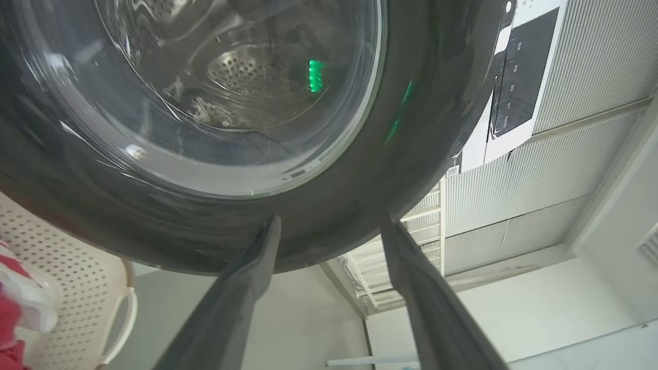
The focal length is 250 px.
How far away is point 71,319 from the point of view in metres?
0.375

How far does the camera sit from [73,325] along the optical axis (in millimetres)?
371

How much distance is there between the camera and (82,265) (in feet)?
1.199
